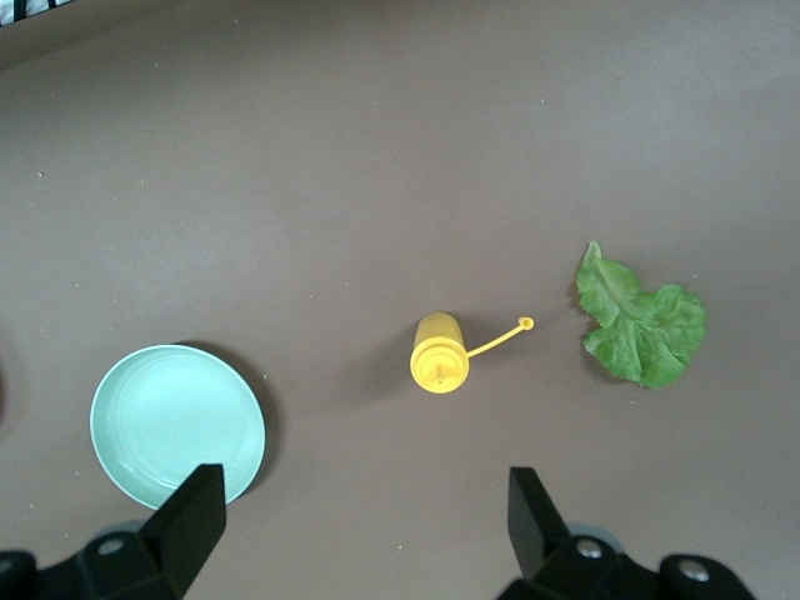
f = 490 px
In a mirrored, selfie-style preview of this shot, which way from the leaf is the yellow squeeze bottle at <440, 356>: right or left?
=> right
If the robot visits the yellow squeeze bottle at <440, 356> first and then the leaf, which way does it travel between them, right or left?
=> right
